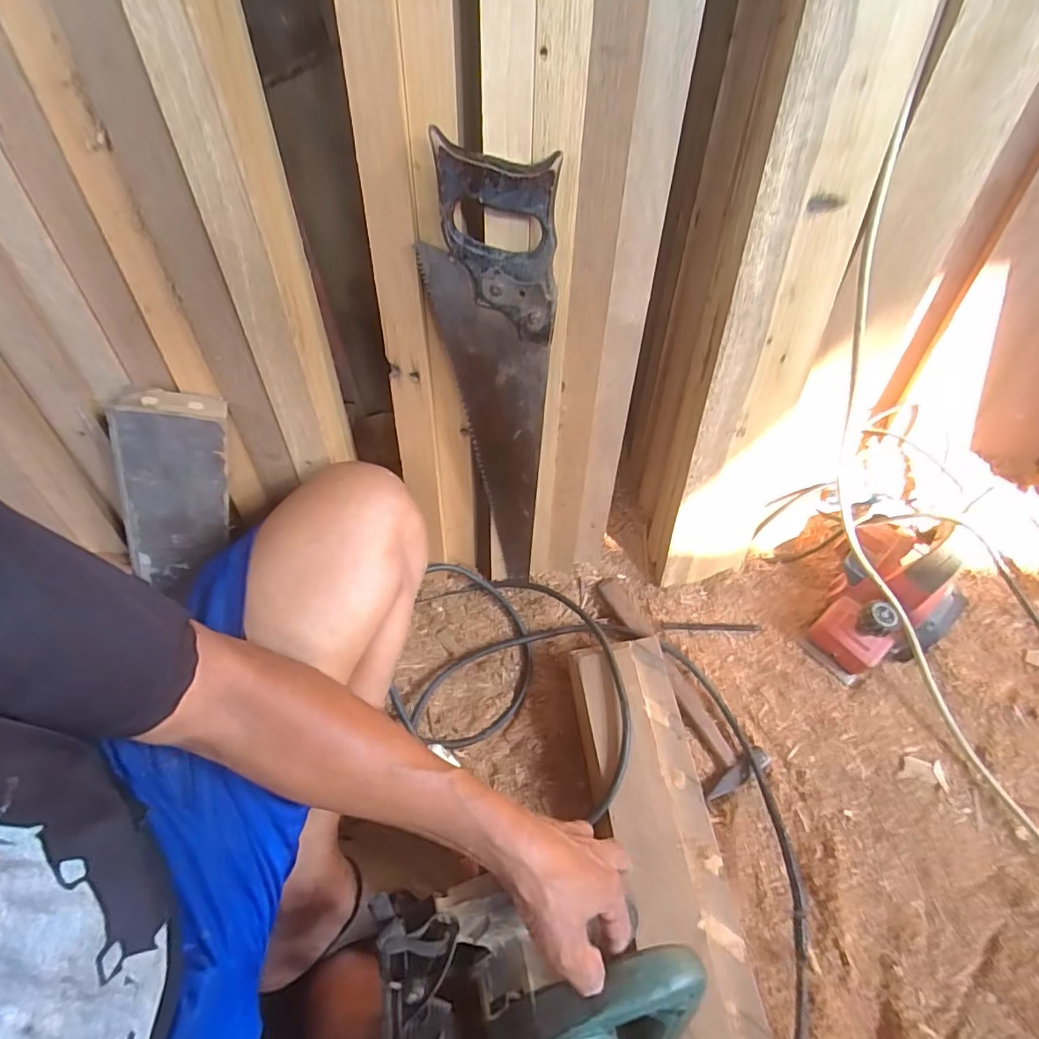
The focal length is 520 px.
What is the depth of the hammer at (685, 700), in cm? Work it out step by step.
Opposite edges: (616, 581), (732, 793)
Real span across the view ≈ 30.4 cm
Span in pixels = √((732 − 616)² + (793 − 581)²) = 242 px
Depth = focal length × real span / span in pixels = 520 × 30.4 / 242 = 65.3 cm
